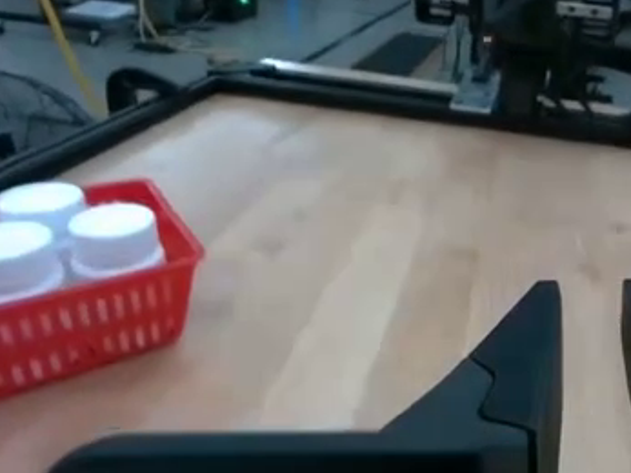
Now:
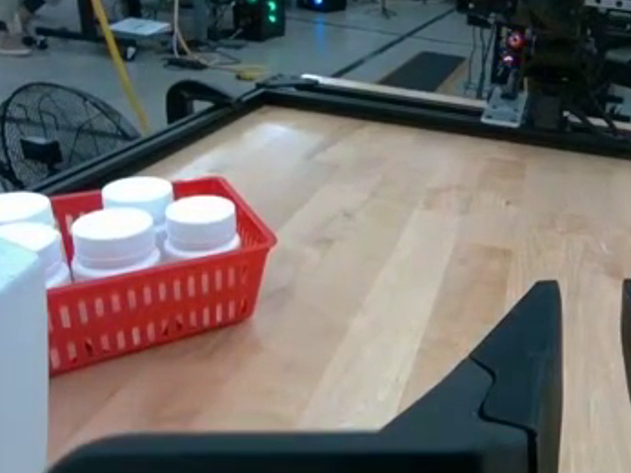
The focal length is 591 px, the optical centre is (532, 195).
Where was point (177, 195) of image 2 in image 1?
[92, 202]
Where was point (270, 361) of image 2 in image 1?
[199, 389]
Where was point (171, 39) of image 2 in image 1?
[137, 22]
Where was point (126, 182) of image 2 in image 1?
[28, 189]
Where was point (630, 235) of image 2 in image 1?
[608, 229]
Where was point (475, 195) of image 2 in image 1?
[441, 189]
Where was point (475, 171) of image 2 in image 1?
[443, 162]
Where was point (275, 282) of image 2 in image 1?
[214, 295]
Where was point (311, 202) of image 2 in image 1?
[261, 201]
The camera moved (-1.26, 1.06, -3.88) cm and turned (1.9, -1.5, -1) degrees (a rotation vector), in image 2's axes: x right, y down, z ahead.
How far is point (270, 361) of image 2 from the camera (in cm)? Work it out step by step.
Same point in image 1: (199, 389)
Lens distortion: small
Corrected for the turn = (199, 389) rotated by (-1.9, 1.5, 1) degrees = (212, 402)
Shift in x = 212 − 270 = -58 px
Pixels from centre = 212 − 532 = -320 px
Depth = (focal length × move right − pixels from centre × move ahead) / shift = (591 × (-1.26) − (-320) × (-3.88)) / (-58) = (-744.66 − 1241.6) / (-58) = -1986.26 / (-58) = 34.2 cm
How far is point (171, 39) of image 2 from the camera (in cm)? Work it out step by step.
Same point in image 1: (137, 22)
Lens distortion: small
Corrected for the turn = (137, 22) rotated by (-1.9, 1.5, 1) degrees = (165, 39)
Shift in x = 165 − 171 = -6 px, too small to triangulate
Depth by eye ≈ 347.8 cm
